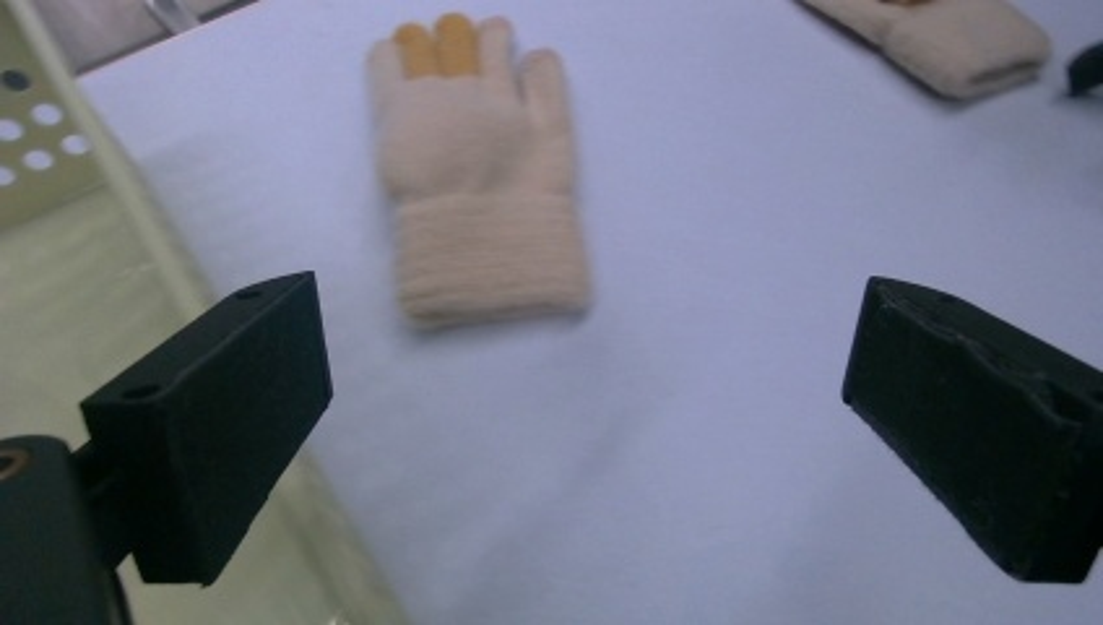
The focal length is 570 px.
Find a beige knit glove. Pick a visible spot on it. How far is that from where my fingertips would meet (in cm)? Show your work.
Where the fingertips would meet: at (602, 322), depth ≈ 11.2 cm
Beige knit glove: at (472, 115), depth ≈ 24.7 cm
Forward = object depth - fingertip depth = 24.7 - 11.2 = 13.5 cm
Right of the fingertips ≈ -4.5 cm
Down from the fingertips ≈ -8.8 cm
Straight-line distance = √(forward² + right² + down²) = √(13.5² + (-4.5)² + (-8.8)²) = 16.7 cm
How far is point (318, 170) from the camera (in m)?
0.266
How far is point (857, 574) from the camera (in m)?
0.177
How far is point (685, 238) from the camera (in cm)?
24.6
